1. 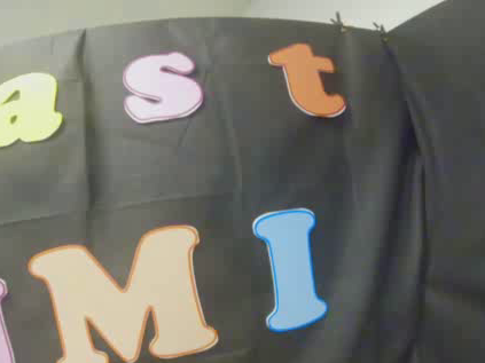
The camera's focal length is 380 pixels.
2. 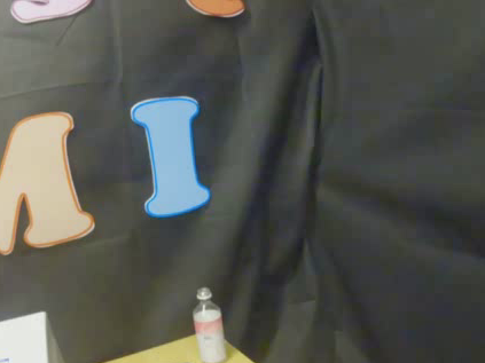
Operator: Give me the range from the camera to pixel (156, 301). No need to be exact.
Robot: 80 centimeters.
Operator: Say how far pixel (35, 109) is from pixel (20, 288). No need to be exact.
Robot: 44 centimeters.
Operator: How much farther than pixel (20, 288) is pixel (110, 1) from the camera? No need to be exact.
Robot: 12 centimeters.
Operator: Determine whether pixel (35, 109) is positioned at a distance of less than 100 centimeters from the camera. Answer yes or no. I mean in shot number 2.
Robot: Yes.
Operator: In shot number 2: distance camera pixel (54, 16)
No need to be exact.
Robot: 69 centimeters.
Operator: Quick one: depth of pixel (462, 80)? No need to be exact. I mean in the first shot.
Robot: 84 centimeters.
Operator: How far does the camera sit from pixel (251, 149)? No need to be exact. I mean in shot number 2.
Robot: 89 centimeters.
